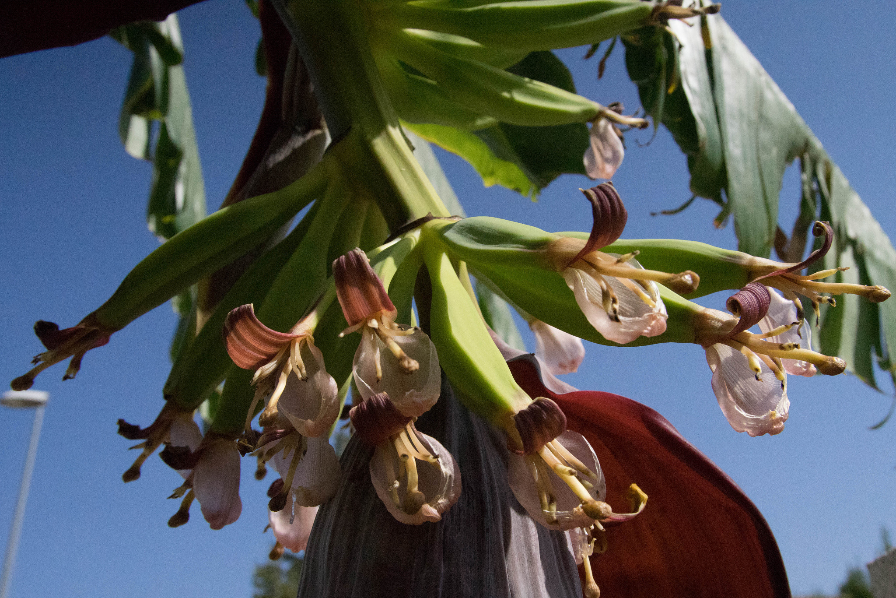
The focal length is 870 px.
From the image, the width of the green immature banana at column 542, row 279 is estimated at 2.5 cm.
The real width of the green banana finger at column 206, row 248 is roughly 1.8 cm.
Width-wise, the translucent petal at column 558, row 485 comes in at 2.4 cm.
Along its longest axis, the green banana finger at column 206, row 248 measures 10.0 cm.
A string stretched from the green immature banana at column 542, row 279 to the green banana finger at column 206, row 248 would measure 12.6 cm.
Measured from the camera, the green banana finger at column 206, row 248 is 31.7 cm away.
